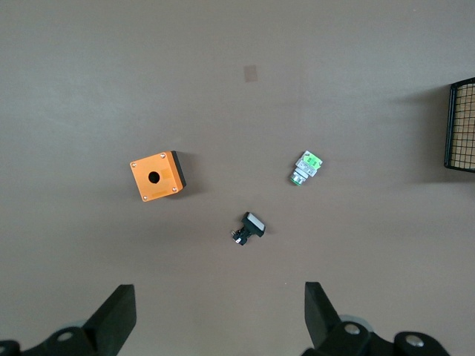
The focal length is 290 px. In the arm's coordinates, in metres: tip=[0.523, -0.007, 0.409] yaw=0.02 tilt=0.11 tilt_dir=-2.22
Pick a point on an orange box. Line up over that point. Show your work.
Orange box: at (157, 173)
Where the gripper would land: (248, 175)
Gap right in the picture ≈ -0.167 m
Gap up in the picture ≈ 0.014 m
Picture right, in the arm's axes = (cos(yaw), sin(yaw)) = (cos(0.02), sin(0.02)) = (1.000, 0.020)
Picture up, in the arm's axes = (-sin(yaw), cos(yaw)) = (-0.020, 1.000)
Move = gap right × picture right + gap up × picture up = -0.167 × (1.000, 0.020) + 0.014 × (-0.020, 1.000) = (-0.167, 0.011) m
Target = tip + move = (0.523, -0.007) + (-0.167, 0.011) = (0.356, 0.004) m
Length of the move = √((-0.167)² + 0.011²) = 0.167 m
Lined up before moving (within 0.02 m)? 0.167 ≥ 0.02, so no
